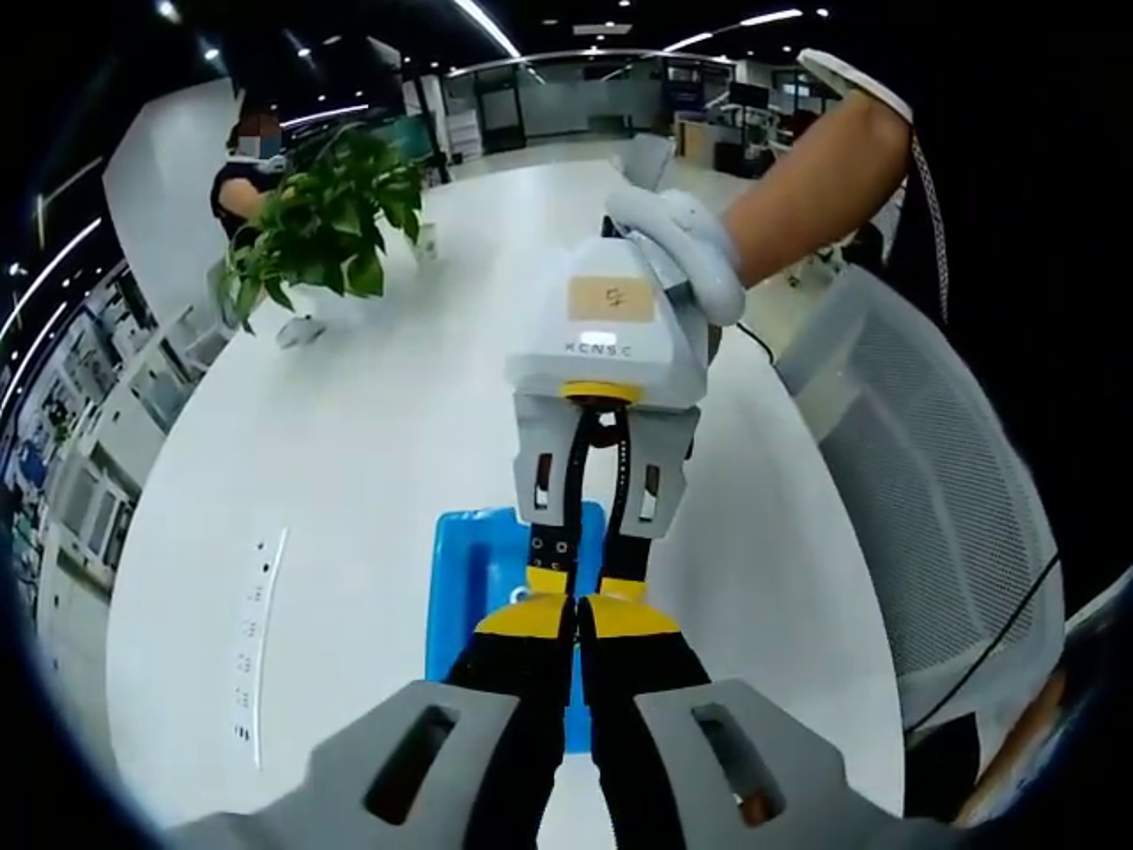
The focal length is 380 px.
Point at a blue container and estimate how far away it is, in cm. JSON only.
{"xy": [482, 544], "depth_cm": 28.9}
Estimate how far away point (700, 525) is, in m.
0.290
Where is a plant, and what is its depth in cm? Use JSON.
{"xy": [321, 238], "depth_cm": 39.2}
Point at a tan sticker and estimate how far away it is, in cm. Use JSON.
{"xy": [599, 300], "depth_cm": 10.5}
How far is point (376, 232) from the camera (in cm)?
45.7
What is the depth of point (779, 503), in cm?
29.2
